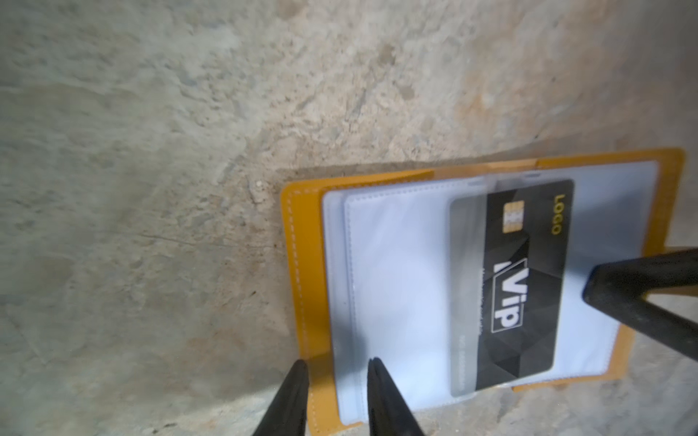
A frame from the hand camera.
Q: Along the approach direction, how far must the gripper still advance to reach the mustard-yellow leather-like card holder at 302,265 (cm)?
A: That'd be 1.0 centimetres.
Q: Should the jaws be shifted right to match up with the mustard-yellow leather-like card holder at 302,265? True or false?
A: false
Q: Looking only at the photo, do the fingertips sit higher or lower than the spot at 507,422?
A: In the photo, the fingertips appear higher than the spot at 507,422.
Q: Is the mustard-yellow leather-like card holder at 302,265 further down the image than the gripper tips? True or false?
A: False.
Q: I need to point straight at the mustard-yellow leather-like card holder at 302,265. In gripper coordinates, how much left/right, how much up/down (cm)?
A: Go 1.3 centimetres left and 3.8 centimetres up.
